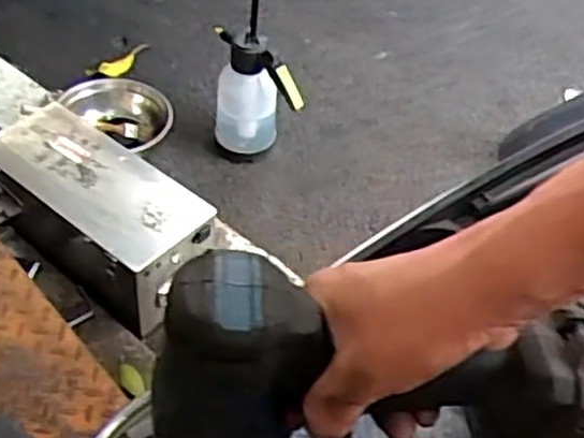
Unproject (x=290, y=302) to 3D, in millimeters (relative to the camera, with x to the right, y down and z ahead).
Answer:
(-1, 37, 339)

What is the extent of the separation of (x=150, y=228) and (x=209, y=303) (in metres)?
0.914

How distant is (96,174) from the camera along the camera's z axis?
4.199 feet

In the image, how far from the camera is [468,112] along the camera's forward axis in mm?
1758

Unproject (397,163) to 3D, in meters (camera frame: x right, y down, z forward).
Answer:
(0.222, -0.116, 1.610)

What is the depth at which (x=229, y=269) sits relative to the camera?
0.337 metres

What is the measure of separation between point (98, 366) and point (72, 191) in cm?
30.1

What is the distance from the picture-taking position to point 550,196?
307 millimetres

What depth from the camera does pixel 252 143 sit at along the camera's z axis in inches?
61.69

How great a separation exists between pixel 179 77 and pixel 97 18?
283 millimetres

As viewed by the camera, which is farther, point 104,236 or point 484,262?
point 104,236

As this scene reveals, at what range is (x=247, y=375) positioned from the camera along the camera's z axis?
0.334m

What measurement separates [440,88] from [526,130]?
1.260 metres

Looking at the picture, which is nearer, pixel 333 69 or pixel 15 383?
pixel 15 383

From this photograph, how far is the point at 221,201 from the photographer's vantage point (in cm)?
150.4

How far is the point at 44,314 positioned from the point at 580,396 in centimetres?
92.7

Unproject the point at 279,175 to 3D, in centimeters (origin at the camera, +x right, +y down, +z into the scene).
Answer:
(-2.5, -8.9, 156.6)

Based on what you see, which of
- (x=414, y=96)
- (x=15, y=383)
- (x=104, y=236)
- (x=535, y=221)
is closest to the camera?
(x=535, y=221)

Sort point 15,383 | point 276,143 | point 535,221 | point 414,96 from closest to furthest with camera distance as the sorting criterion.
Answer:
point 535,221 → point 15,383 → point 276,143 → point 414,96

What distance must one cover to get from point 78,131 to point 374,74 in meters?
0.753

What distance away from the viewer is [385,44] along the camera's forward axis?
6.224 feet

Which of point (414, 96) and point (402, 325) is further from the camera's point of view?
point (414, 96)

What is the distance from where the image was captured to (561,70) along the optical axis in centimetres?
188.8
